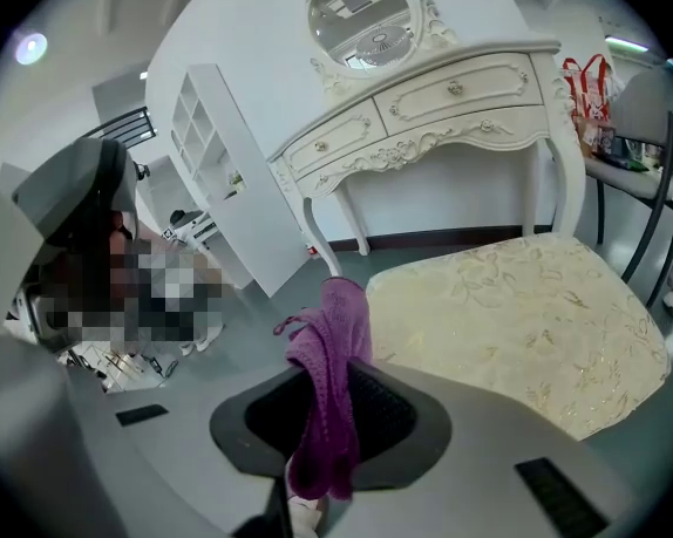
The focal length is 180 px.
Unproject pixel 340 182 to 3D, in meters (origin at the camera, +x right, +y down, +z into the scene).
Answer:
(0.015, -0.300, 0.578)

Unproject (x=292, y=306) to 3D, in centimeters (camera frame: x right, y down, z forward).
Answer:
(-28.2, 24.2, 110.3)

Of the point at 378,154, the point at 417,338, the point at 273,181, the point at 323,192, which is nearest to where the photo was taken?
the point at 417,338

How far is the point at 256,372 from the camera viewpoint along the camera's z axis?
0.77 metres

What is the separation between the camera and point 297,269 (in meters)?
1.48

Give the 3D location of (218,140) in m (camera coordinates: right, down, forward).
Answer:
(-0.941, -1.047, 1.078)

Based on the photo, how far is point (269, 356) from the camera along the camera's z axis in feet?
2.78

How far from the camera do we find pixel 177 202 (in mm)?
2567

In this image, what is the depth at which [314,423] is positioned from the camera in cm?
8.8

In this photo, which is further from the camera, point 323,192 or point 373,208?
point 373,208

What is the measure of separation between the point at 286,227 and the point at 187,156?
54.94 inches

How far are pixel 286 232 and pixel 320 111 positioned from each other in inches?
35.05

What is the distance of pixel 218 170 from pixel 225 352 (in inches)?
68.69

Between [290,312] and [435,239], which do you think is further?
[290,312]

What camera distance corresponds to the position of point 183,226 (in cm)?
195.9

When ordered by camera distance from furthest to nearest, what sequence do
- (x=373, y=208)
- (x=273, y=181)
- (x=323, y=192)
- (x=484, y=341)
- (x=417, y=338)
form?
1. (x=273, y=181)
2. (x=373, y=208)
3. (x=323, y=192)
4. (x=417, y=338)
5. (x=484, y=341)

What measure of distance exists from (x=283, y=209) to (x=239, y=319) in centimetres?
95.2

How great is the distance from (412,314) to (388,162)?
1.492 feet

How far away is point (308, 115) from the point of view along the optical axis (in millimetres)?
809

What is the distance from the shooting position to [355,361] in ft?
0.32

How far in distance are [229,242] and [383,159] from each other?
106.1 centimetres

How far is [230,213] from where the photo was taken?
1064 millimetres

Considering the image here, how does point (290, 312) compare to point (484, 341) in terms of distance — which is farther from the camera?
point (290, 312)
